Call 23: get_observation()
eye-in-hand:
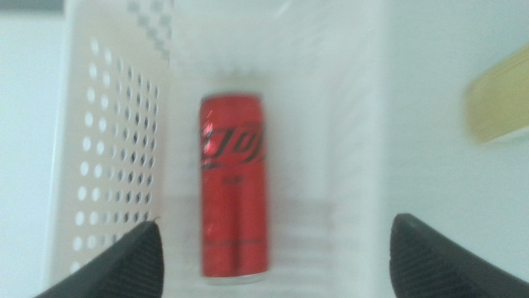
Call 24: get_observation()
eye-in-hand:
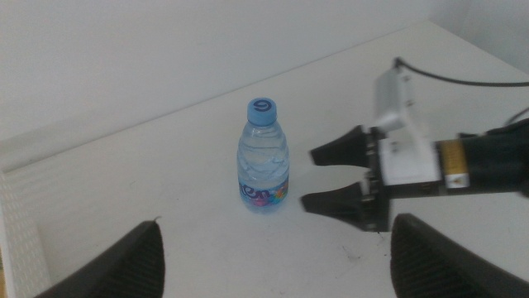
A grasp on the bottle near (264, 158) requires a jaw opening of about 0.061 meters.
